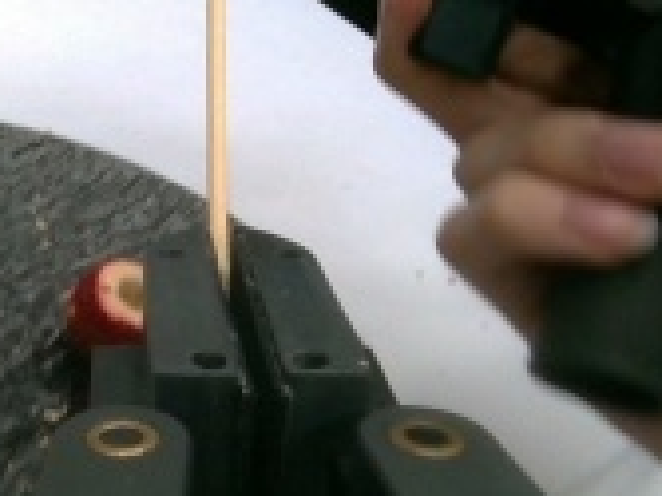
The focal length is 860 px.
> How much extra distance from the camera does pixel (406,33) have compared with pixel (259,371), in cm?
10.0 centimetres
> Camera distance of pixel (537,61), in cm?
19.5 centimetres
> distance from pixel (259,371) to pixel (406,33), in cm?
11.7 centimetres
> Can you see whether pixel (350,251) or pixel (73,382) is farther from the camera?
pixel (350,251)
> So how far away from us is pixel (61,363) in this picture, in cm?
21.2 centimetres
